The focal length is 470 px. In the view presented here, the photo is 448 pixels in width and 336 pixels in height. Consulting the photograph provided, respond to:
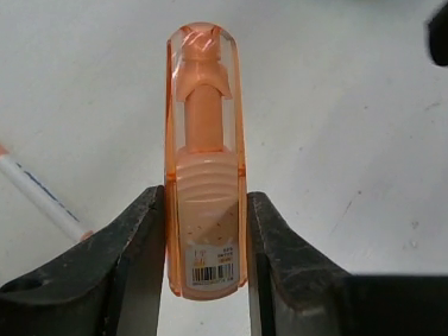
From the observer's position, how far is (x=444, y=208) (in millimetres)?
365

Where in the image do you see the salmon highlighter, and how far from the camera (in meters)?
(205,157), 0.138 meters

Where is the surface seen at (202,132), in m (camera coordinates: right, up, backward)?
(-0.006, 0.010, -0.136)

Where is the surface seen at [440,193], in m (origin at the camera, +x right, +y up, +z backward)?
(0.171, -0.021, -0.368)

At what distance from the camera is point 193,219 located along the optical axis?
0.141 metres

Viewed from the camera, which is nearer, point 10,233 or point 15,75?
point 10,233

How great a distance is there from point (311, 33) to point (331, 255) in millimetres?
189

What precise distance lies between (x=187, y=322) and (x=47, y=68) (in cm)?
22.4

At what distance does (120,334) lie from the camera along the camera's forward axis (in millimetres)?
85

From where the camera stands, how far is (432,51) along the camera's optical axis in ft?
0.427

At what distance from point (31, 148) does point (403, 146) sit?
29.2cm

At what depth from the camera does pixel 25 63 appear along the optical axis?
37.0 cm

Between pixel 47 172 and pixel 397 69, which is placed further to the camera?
pixel 397 69

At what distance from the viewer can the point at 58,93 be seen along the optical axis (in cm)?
36.6

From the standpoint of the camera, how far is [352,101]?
1.263 feet

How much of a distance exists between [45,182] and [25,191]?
15mm

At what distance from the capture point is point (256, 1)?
40.5cm

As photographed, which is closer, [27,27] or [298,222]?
[298,222]
